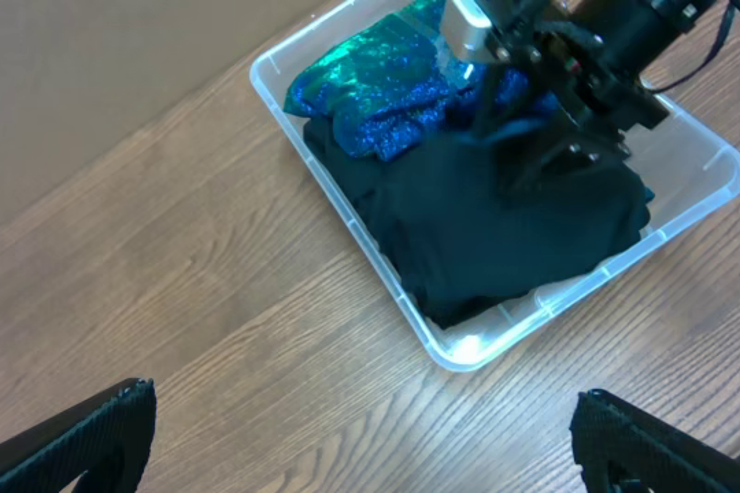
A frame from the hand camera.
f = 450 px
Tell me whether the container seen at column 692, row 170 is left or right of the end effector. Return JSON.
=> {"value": "right"}
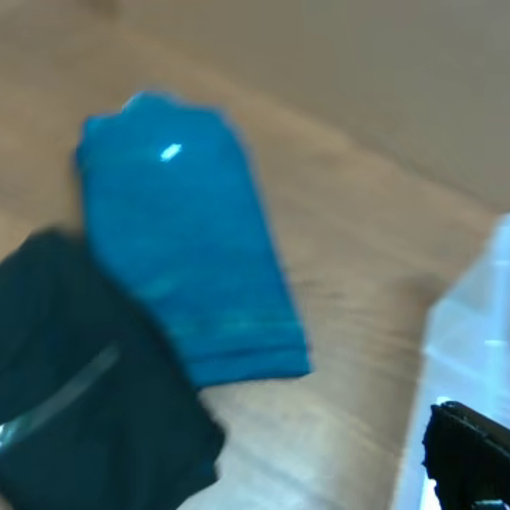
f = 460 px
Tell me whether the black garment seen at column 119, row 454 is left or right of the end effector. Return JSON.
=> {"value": "left"}
